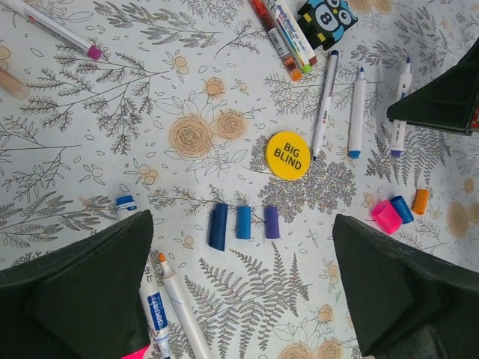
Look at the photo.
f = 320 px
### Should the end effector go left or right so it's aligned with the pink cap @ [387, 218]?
right

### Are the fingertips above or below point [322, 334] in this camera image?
above

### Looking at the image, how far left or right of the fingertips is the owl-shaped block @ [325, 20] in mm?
right: 88

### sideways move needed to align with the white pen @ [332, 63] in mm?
right: 97

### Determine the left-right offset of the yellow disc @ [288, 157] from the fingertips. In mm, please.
right: 44

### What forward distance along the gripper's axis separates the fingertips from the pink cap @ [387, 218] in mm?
117

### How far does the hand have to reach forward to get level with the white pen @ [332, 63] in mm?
250

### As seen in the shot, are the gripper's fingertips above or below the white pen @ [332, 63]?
below

